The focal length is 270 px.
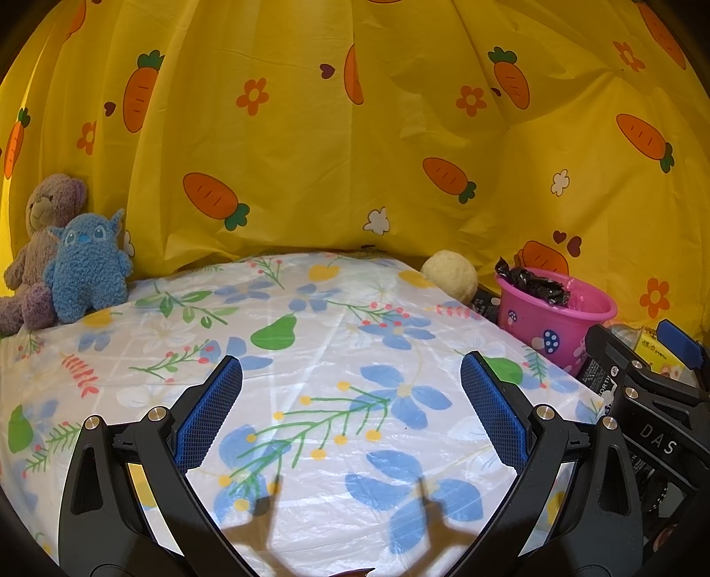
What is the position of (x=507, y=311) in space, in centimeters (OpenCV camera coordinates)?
(24.8, 4.6, 37.8)

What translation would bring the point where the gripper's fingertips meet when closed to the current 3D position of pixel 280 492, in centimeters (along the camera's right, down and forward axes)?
(-5.3, 12.1, 2.1)

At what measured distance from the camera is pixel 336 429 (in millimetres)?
216

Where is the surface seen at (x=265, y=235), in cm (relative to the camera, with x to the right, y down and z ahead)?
(-18.3, -10.1, 54.7)

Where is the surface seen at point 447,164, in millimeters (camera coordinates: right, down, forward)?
(243, -299, 610)

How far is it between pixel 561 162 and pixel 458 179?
28.5cm

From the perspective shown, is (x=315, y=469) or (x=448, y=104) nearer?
(x=315, y=469)

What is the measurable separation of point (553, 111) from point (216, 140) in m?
0.78

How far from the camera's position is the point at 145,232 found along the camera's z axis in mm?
386

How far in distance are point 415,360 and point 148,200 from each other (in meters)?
0.50

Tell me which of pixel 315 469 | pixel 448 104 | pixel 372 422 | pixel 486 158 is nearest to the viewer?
pixel 315 469

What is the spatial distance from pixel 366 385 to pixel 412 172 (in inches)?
20.49

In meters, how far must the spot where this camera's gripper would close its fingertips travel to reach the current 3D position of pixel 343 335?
0.23

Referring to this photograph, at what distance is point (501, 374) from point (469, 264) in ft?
1.15

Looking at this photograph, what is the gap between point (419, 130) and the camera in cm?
56.7

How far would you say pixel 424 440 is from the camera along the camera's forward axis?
0.669 ft

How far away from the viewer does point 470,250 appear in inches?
28.66

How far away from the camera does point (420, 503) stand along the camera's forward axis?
146 mm

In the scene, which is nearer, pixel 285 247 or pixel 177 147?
pixel 177 147

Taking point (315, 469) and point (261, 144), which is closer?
point (315, 469)

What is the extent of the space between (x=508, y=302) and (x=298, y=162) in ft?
1.44

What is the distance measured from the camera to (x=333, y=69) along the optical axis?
37.1 centimetres

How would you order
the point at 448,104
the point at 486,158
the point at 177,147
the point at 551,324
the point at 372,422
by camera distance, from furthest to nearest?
the point at 486,158, the point at 448,104, the point at 177,147, the point at 551,324, the point at 372,422

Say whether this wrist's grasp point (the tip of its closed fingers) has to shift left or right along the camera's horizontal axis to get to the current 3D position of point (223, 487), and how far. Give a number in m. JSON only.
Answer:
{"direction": "left", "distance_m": 0.097}

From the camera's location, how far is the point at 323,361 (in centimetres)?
30.6

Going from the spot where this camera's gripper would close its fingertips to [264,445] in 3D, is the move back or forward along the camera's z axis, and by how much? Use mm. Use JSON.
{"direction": "forward", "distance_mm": 59}

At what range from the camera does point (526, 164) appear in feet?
1.80
